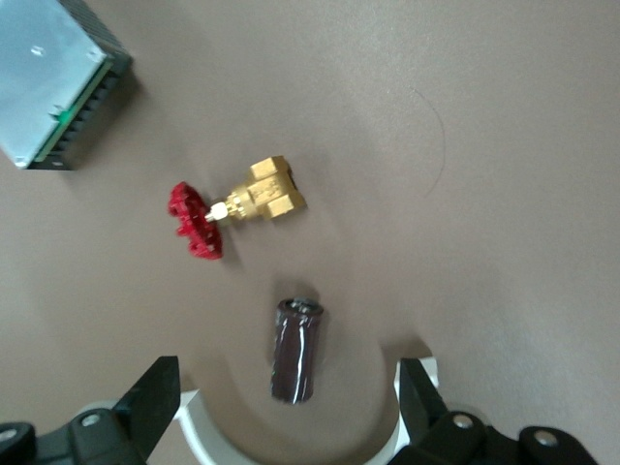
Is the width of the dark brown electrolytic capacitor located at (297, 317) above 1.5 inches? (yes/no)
no

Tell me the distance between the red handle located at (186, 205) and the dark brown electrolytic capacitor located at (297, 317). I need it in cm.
I'd say 9.5 centimeters.

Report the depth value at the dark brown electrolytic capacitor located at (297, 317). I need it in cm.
That's 23.4 centimeters.

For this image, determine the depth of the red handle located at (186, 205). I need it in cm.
The red handle located at (186, 205) sits about 21.9 centimeters away.

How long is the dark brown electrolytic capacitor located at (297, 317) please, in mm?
67 millimeters end to end.

